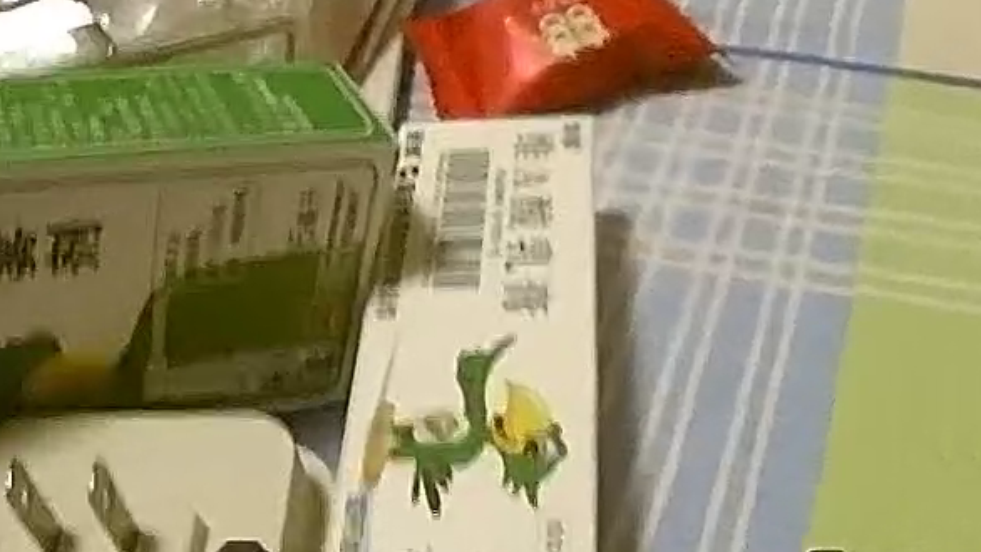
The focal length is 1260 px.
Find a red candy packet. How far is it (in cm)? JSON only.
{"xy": [585, 34], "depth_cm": 27.8}
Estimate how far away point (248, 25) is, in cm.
22.0
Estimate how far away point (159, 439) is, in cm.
18.6
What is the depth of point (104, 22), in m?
0.213
